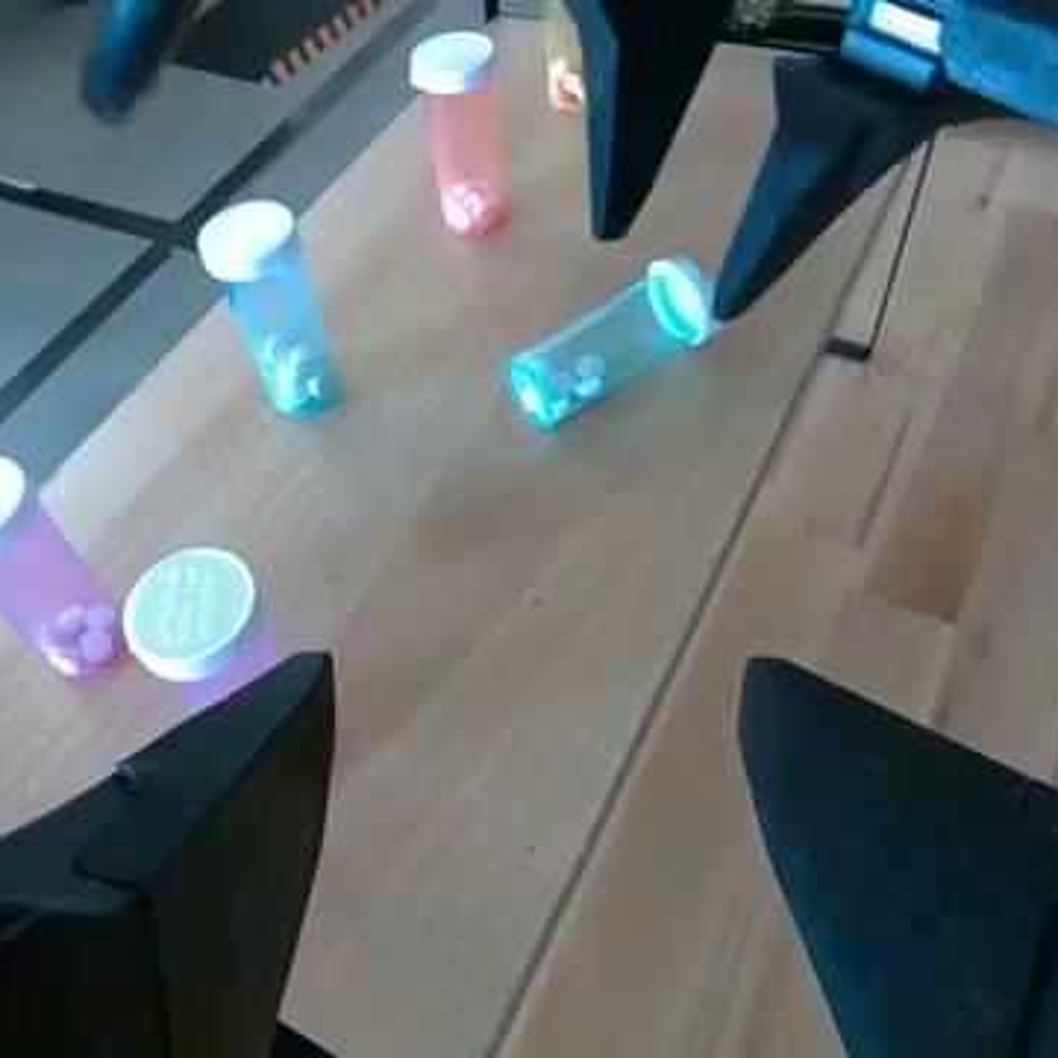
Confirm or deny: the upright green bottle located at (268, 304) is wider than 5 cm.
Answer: No
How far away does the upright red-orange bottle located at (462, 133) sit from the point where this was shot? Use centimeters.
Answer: 31.1
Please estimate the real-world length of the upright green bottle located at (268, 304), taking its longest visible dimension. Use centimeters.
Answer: 6.5
